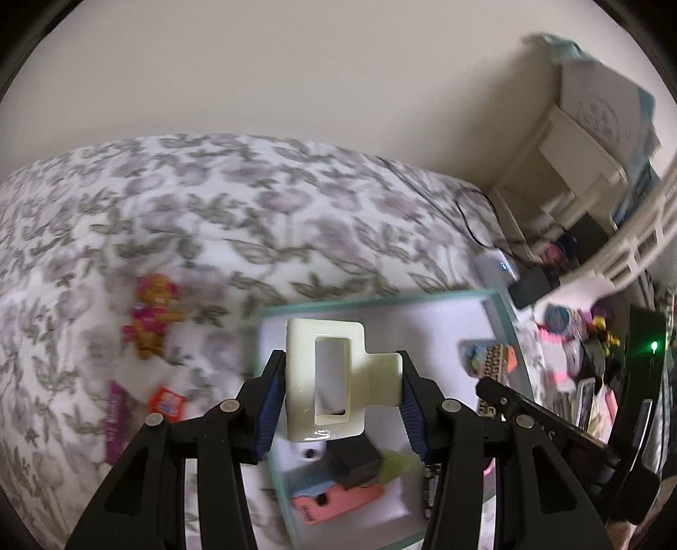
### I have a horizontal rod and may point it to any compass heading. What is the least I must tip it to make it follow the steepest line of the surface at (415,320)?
3°

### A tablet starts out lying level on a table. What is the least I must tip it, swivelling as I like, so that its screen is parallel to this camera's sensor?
35°

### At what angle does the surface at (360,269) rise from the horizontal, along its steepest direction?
0°

